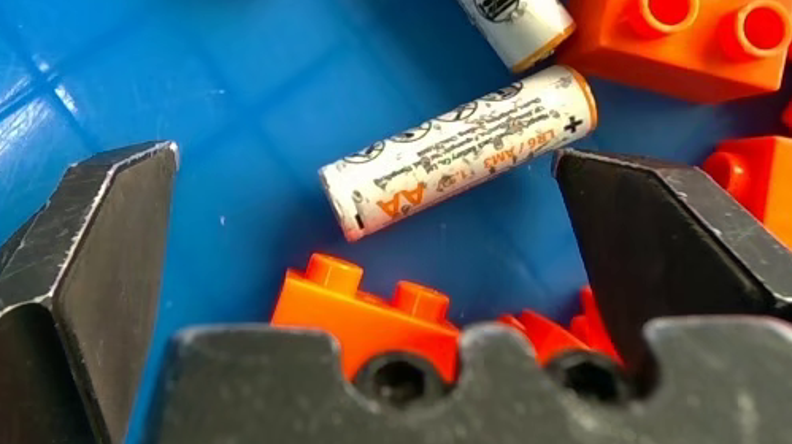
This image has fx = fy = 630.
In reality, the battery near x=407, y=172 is 0.014 meters wide.
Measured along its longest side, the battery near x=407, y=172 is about 0.049 meters.
